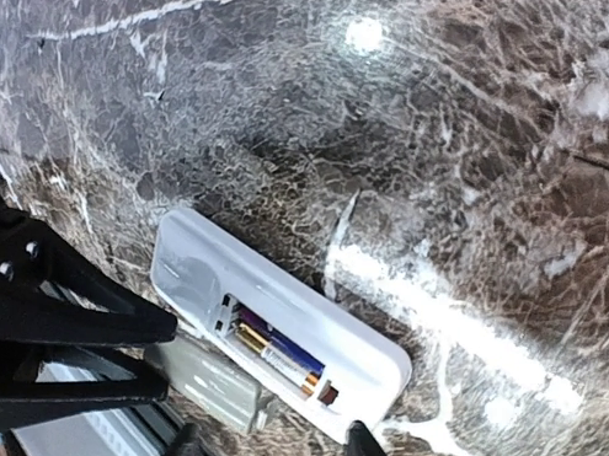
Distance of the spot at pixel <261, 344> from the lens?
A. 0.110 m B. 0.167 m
B
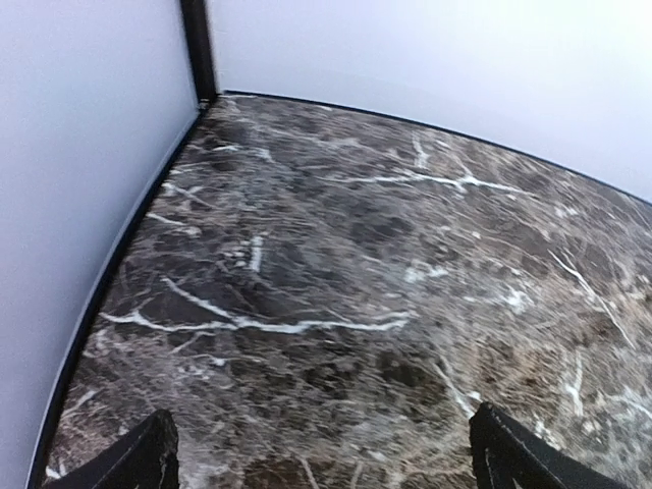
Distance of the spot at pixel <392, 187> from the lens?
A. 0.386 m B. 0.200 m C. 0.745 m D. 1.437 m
A
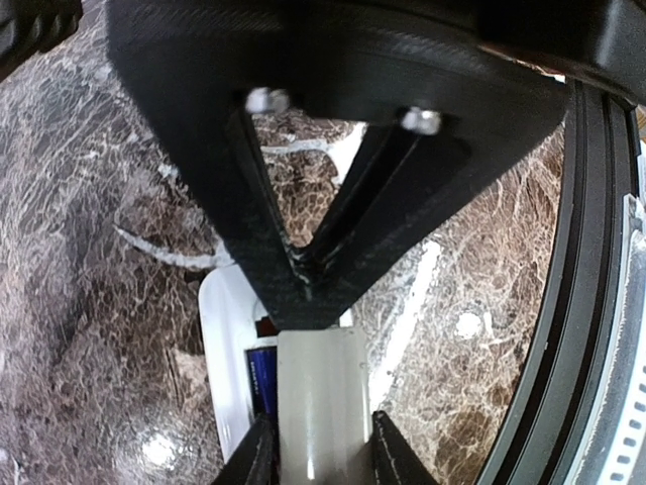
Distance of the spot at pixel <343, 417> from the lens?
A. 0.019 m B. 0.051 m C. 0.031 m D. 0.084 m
D
